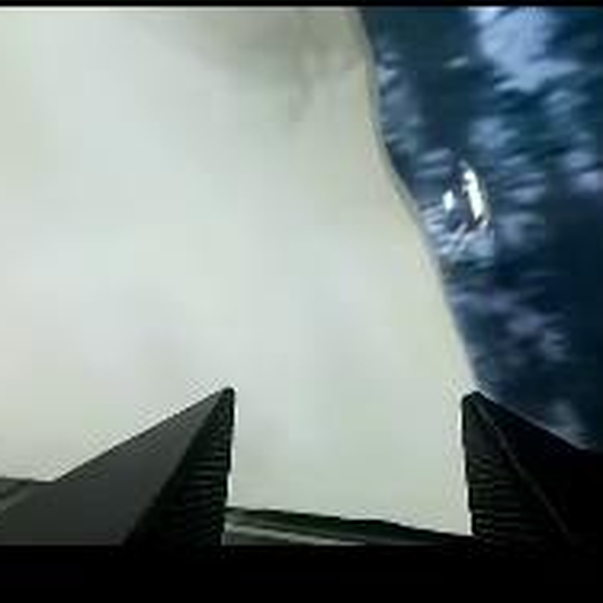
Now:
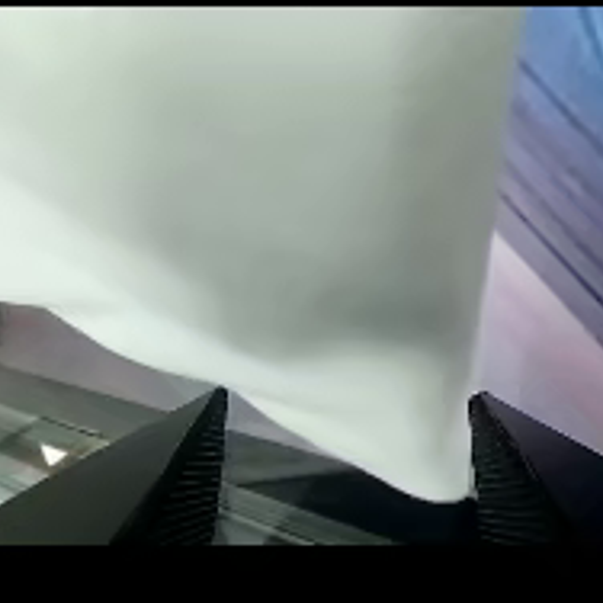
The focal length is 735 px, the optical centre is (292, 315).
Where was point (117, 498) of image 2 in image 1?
on the gripper
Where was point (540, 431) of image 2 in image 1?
on the gripper
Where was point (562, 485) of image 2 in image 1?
on the gripper
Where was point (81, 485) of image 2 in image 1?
on the gripper
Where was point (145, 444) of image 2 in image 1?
on the gripper
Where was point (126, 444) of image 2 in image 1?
on the gripper
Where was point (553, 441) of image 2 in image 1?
on the gripper
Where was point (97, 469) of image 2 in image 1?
on the gripper
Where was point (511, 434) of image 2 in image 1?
on the gripper
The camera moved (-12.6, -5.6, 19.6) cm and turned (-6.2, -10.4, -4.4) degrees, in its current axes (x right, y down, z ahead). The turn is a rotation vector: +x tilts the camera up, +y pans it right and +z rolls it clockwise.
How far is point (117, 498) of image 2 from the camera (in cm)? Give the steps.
Match in image 1: it moves with the camera, so can't triangulate
Depth ≈ 12.0 cm
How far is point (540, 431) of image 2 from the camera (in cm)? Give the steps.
Match in image 1: it moves with the camera, so can't triangulate
Depth ≈ 14.8 cm
